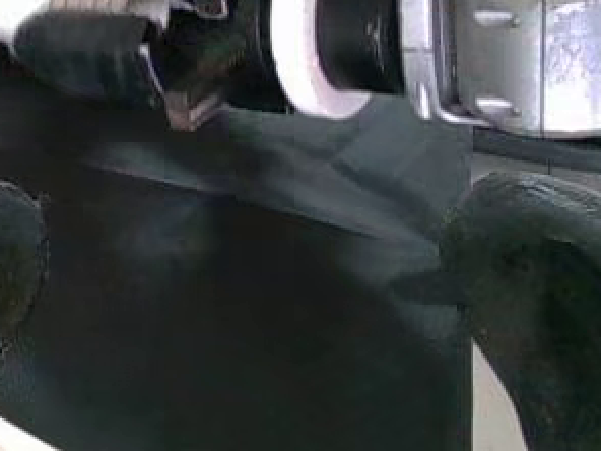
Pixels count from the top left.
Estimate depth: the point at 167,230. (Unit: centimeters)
27.4
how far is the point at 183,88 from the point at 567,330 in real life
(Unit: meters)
0.182
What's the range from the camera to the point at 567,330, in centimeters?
7.9
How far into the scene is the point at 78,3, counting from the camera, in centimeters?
24.5
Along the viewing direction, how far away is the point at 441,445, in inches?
9.4
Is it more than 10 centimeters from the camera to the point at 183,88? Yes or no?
Yes
